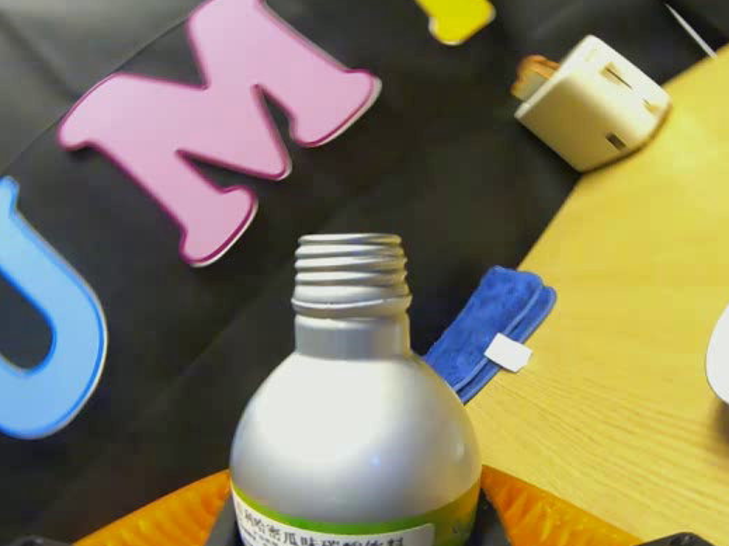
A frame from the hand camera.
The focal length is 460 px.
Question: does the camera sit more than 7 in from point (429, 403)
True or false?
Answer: false

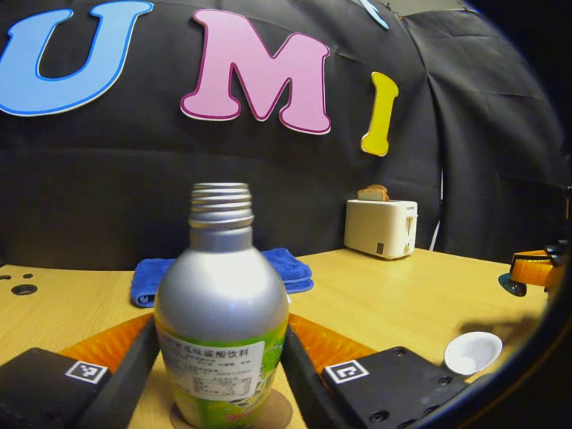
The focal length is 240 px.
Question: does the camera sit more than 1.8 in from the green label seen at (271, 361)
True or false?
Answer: true

